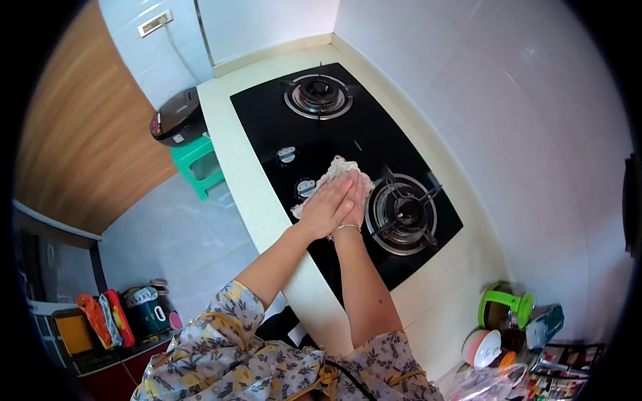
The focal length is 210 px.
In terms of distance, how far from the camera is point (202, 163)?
1292 millimetres

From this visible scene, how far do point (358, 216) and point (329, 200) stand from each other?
0.250 feet

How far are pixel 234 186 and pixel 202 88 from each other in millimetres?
443

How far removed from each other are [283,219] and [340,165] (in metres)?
0.186

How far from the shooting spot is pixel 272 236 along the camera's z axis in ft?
1.464

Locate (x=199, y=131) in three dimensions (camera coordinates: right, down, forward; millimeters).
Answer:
(-668, -391, 874)

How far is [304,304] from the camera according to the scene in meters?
0.416

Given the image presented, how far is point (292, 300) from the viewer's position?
42.0 centimetres

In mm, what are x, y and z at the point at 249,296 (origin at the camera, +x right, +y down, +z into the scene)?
(-121, 140, 282)

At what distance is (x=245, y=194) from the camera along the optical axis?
0.467 metres

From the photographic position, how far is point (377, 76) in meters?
0.605

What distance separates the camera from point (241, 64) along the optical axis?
1.894 ft

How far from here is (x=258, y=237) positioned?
445mm

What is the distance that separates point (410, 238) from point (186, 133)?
3.752 feet

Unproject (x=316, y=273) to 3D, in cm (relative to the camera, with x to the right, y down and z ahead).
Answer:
(-2.3, 14.9, 43.5)

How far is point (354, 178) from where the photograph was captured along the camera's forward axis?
1.598ft
